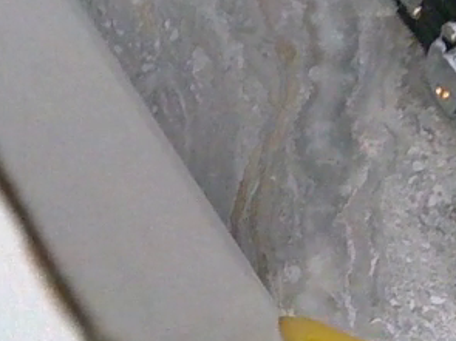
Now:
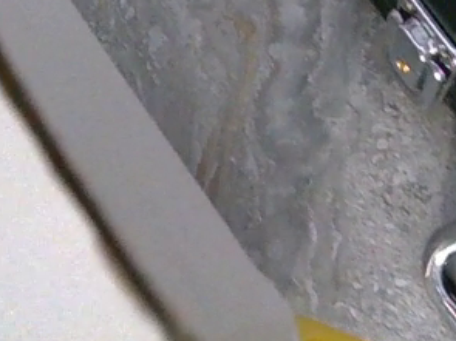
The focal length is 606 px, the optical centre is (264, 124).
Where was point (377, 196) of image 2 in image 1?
[414, 216]
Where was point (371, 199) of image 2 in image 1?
[408, 219]
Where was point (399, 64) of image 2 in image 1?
[439, 90]
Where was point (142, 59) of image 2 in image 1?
[186, 79]
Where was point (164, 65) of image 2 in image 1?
[207, 86]
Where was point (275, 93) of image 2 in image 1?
[315, 115]
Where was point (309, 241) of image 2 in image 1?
[348, 258]
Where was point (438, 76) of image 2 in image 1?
out of view
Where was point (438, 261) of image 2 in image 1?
out of view
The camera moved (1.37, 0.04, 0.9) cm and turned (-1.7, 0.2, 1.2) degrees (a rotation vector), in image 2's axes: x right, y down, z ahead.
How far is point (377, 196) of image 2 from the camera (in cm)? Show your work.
In image 1: (414, 216)
Lens distortion: small
Corrected for the turn = (414, 216) rotated by (1.7, -0.2, -1.2) degrees = (413, 194)
Shift in x = 413 − 377 = 36 px
Pixels from centre = 413 − 264 = 149 px
Depth = (focal length × move right − pixels from centre × move ahead) ÷ shift = (606 × 1.37 − 149 × 0.9) ÷ 36 = (830.22 − 134.1) ÷ 36 = 696.12 ÷ 36 = 19.3 cm
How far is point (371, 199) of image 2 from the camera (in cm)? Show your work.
In image 1: (408, 219)
Lens distortion: small
Corrected for the turn = (408, 219) rotated by (1.7, -0.2, -1.2) degrees = (407, 198)
Shift in x = 407 − 371 = 36 px
Pixels from centre = 407 − 264 = 143 px
Depth = (focal length × move right − pixels from centre × move ahead) ÷ shift = (606 × 1.37 − 143 × 0.9) ÷ 36 = (830.22 − 128.7) ÷ 36 = 701.52 ÷ 36 = 19.5 cm
